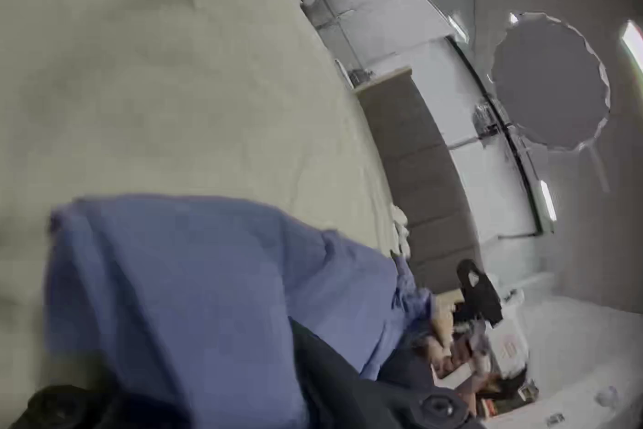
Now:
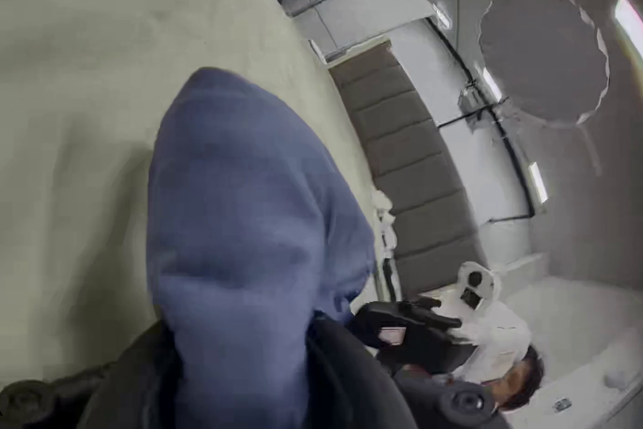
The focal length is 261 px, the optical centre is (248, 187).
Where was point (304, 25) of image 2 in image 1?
[329, 40]
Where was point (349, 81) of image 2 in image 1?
[374, 105]
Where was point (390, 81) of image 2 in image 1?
[410, 108]
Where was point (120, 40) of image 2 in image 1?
[301, 133]
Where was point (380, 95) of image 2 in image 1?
[401, 121]
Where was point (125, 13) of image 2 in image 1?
[295, 112]
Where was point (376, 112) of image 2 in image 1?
[396, 136]
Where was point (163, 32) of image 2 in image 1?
[306, 119]
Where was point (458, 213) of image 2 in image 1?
[462, 227]
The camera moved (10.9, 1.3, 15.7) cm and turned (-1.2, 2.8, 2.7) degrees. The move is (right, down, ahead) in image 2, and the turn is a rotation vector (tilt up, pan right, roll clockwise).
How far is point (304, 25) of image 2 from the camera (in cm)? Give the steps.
Match in image 1: (329, 40)
Lens distortion: too large to triangulate
Depth ≈ 277.5 cm
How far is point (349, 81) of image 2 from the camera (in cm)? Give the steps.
Match in image 1: (374, 105)
Lens distortion: too large to triangulate
Depth ≈ 112.4 cm
